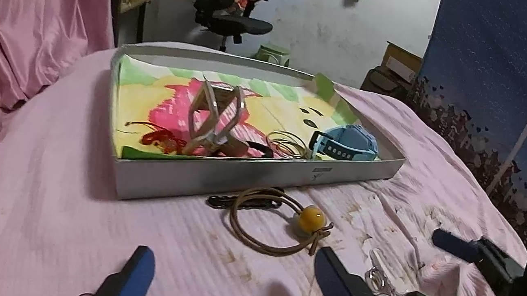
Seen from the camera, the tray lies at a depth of 0.18m.
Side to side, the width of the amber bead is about 0.02m.
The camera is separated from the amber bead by 0.16m.
